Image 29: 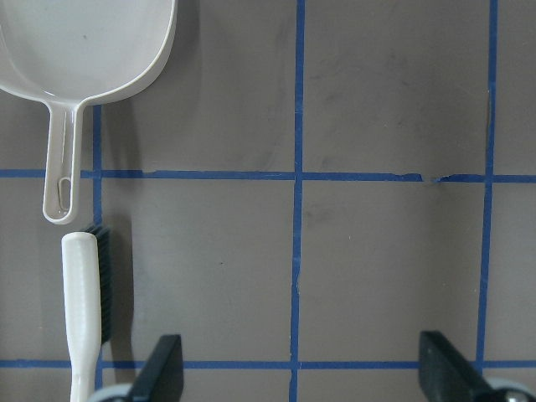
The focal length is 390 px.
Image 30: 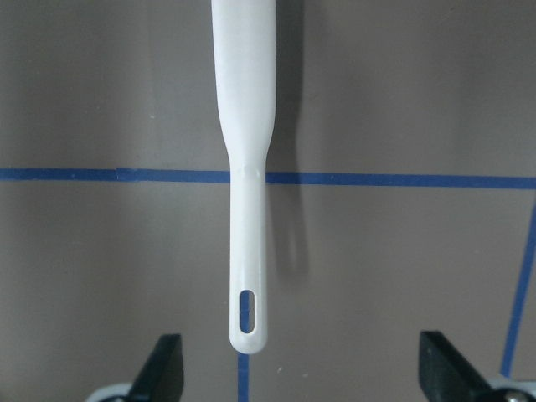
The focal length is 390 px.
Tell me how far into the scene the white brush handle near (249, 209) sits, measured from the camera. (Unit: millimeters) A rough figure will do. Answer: Maybe 258 mm.
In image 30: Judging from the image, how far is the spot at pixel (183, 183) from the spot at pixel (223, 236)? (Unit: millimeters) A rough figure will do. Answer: My estimate is 55 mm.
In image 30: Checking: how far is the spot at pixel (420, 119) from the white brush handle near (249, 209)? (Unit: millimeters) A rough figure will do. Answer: About 154 mm apart.
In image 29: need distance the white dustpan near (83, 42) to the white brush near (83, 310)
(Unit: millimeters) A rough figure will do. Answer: 311 mm
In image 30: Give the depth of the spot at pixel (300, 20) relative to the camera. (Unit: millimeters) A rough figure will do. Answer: 284 mm from the camera.
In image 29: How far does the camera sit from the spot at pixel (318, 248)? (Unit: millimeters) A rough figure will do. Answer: Maybe 480 mm.
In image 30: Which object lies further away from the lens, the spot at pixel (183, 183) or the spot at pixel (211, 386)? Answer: The spot at pixel (211, 386) is further.
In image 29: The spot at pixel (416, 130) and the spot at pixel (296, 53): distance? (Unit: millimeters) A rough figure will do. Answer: Just about 172 mm.
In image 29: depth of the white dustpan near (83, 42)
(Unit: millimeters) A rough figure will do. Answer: Looks like 458 mm.
